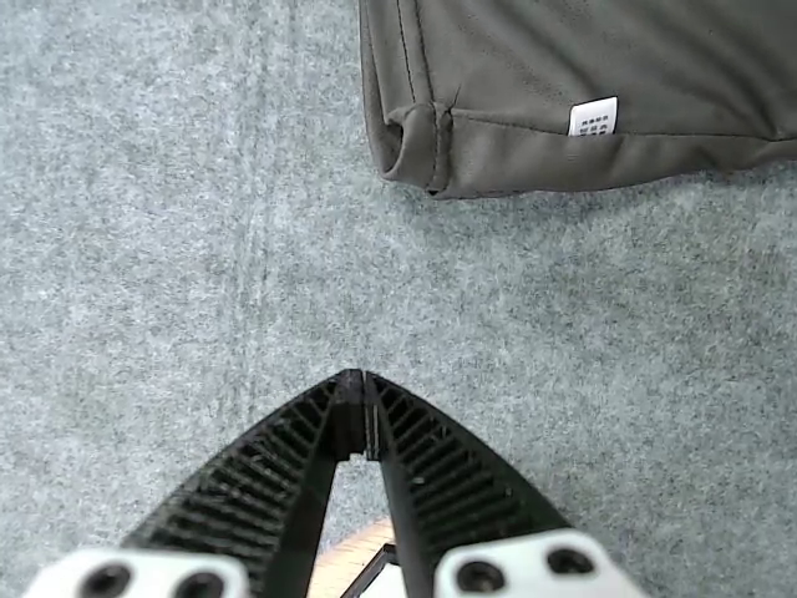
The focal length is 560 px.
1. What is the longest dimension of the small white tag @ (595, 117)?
1.7cm.
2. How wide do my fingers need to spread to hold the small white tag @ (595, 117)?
1.2cm.
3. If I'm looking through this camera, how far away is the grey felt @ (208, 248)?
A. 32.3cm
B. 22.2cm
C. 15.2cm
B
